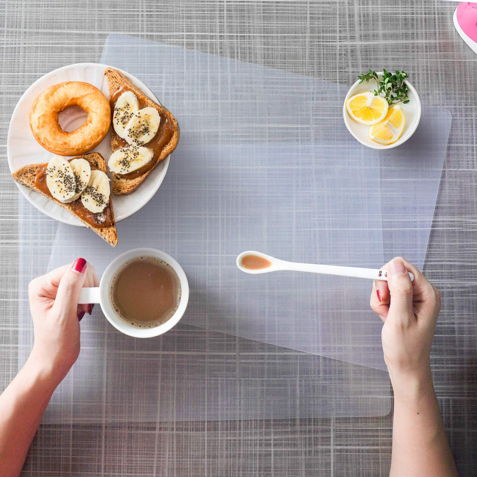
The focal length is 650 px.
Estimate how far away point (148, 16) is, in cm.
73.8
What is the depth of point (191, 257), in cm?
71.9
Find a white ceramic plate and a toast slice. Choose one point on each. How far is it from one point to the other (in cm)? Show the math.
White ceramic plate: at (71, 121), depth ~ 68.1 cm
Toast slice: at (143, 103), depth ~ 67.2 cm
Offset across the image ~ 7.9 cm
Depth offset = 68.1 - 67.2 = 0.9 cm
Distance = sqrt(offset across the image**2 + depth offset**2) = sqrt(7.9**2 + 0.9**2) = 8.0 cm
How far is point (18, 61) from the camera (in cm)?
73.4
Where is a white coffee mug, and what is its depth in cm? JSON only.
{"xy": [106, 298], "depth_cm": 65.6}
